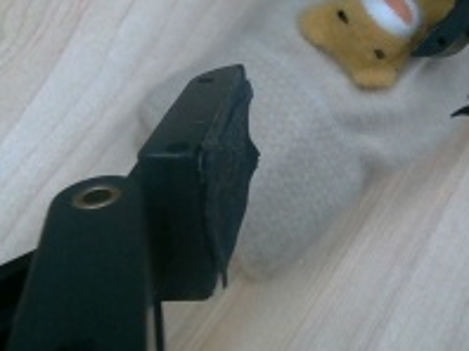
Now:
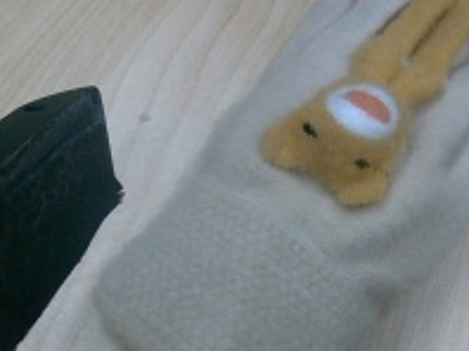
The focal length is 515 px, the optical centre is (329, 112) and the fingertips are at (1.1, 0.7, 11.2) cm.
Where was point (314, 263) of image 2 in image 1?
[324, 123]
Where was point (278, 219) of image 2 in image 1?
[302, 81]
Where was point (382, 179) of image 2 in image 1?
[392, 71]
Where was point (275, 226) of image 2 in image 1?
[299, 86]
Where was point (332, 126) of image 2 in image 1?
[363, 16]
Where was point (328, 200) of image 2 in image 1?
[344, 78]
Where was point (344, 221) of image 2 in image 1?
[354, 97]
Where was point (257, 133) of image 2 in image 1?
[296, 11]
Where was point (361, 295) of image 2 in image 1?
[355, 158]
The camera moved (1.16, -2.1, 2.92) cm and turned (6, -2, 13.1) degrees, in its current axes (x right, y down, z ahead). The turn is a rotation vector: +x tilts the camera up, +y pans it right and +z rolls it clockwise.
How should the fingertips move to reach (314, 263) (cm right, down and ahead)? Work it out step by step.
In image 1: (324, 123)
Lens distortion: small
Without the rotation = (324, 123) rotated by (-6, 2, -13.1) degrees = (351, 176)
Shift in y = 176 - 263 = -87 px
Pixels from centre = 176 - 112 = 64 px
Depth = (focal length × move down - pixels from centre × move ahead) / shift = (515 × (-2.1) - 64 × 2.92) / (-87) = (-1081.5 - 186.88) / (-87) = -1268.38 / (-87) = 14.6 cm
Right of the camera = (x - centre x) × depth / focal length = (314 - 329) × 14.6 / 515 = -0.4 cm
Down from the camera = (y - centre y) × depth / focal length = (263 - 112) × 14.6 / 515 = 4.3 cm
Offset = (right, down, depth) - fingertips = (-0.4, 4.3, 14.6) - (1.1, 0.7, 11.2) = (-1.5, 3.6, 3.4) cm
Between the fingers? no
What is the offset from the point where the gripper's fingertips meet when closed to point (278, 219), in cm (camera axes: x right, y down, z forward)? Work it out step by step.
In image 1: (302, 81)
Lens distortion: small
Without the rotation = (302, 81) rotated by (-6, 2, -13.1) degrees = (320, 139)
Shift in y = 139 - 219 = -80 px
Pixels from centre = 139 - 112 = 27 px
Depth = (focal length × move down - pixels from centre × move ahead) / shift = (515 × (-2.1) - 27 × 2.92) / (-80) = (-1081.5 - 78.84) / (-80) = -1160.34 / (-80) = 14.5 cm
Right of the camera = (x - centre x) × depth / focal length = (278 - 329) × 14.5 / 515 = -1.4 cm
Down from the camera = (y - centre y) × depth / focal length = (219 - 112) × 14.5 / 515 = 3.0 cm
Offset = (right, down, depth) - fingertips = (-1.4, 3.0, 14.5) - (1.1, 0.7, 11.2) = (-2.5, 2.3, 3.3) cm
Between the fingers? no
